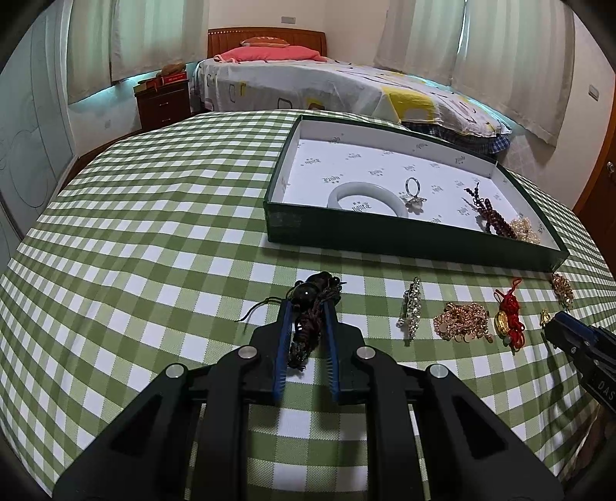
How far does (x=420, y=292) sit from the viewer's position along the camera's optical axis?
0.14 meters

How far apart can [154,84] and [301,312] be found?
2.11 metres

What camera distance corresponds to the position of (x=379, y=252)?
0.544 ft

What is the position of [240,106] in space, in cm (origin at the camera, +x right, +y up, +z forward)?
(-35.1, 73.5, 103.0)

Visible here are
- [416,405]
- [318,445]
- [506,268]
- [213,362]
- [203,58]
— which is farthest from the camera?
[203,58]

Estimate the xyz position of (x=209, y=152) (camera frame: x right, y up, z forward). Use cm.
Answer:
(-12.5, 12.2, 26.7)

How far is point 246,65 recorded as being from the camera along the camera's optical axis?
914 millimetres

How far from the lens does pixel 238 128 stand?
1.090 ft

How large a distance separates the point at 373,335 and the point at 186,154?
0.30 metres

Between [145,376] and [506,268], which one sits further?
[506,268]

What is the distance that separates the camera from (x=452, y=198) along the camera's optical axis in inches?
9.26

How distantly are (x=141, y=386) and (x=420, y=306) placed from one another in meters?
0.17

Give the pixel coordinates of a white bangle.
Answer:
[366,199]

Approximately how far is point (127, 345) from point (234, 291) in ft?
0.26

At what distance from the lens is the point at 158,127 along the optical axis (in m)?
1.49

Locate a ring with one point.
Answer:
(413,191)

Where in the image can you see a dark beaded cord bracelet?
[308, 308]

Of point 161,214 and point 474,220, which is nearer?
point 161,214

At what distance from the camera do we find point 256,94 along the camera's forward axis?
2.803 feet

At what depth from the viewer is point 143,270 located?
0.14 metres

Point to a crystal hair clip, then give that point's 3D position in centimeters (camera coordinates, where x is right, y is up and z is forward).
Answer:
(411, 306), at (6.5, -3.6, 13.6)
